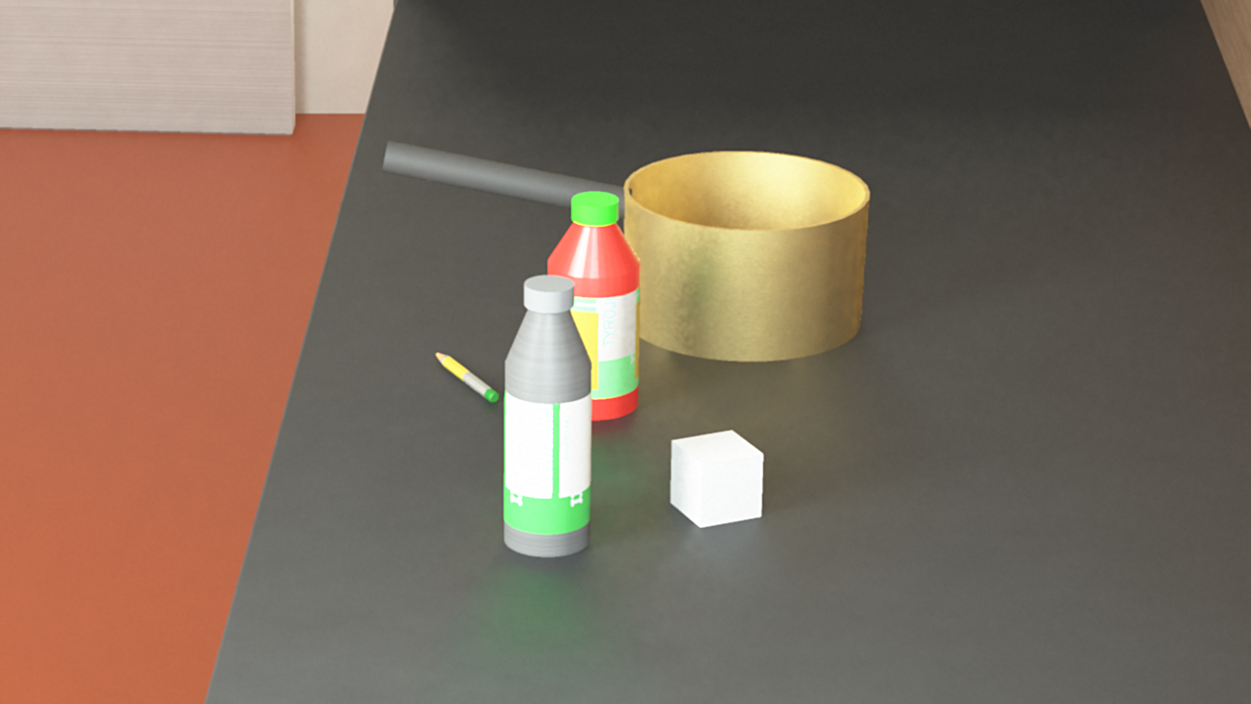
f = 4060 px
### Check if the pencil at 468,377 is closer to camera than the point at 774,637.
1: No
2: Yes
1

### I'd like to know which is nearer the camera: the bottle at 547,425 or the point at 1190,218.
1: the point at 1190,218
2: the bottle at 547,425
2

### Tell me if the block at 716,478 is nearer to the camera than 15 ft.
1: No
2: Yes
2

### I need the actual distance from the pencil at 468,377 to the bottle at 547,425, not the on-screen one. Roughly is fine.
1 ft

